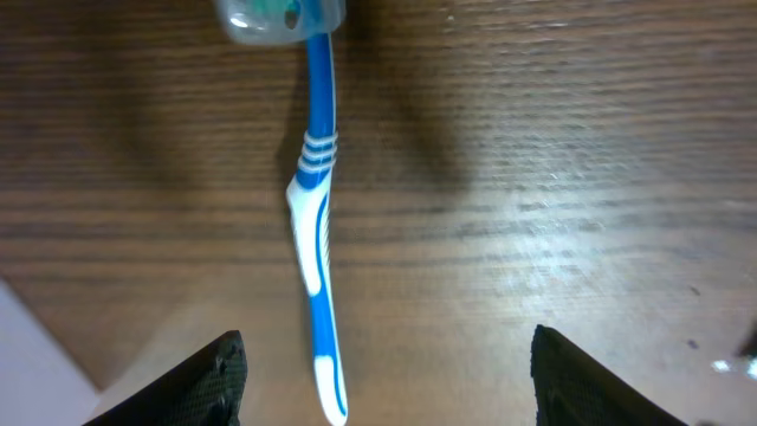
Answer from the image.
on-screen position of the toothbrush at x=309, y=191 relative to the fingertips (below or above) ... above
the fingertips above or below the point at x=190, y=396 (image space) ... above
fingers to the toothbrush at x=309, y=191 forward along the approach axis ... 0.8 inches
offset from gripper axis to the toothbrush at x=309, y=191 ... 0.7 inches to the left, 1.4 inches up
